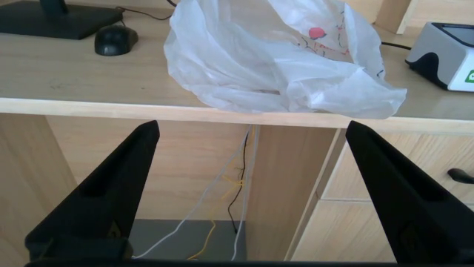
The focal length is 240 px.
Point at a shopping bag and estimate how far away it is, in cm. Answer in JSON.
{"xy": [259, 51], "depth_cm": 19.0}
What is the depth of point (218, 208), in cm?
108.4
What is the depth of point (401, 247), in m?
0.082
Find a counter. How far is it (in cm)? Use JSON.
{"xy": [74, 88], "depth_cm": 27.8}
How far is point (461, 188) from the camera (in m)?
0.352
